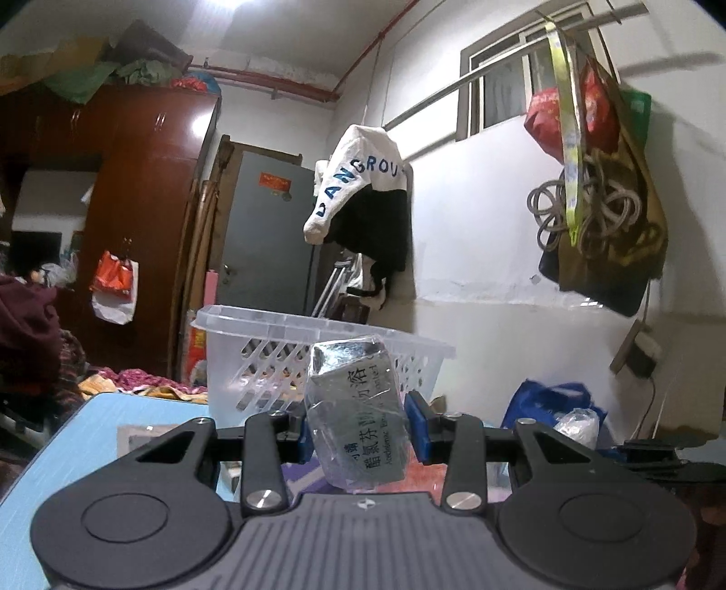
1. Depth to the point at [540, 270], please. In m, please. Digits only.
0.66
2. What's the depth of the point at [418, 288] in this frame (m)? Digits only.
1.43
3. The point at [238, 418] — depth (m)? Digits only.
0.30
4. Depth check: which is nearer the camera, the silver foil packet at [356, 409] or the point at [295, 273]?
silver foil packet at [356, 409]
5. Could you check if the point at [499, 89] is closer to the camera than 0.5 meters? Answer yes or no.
No
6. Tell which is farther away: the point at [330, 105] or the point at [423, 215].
point at [330, 105]
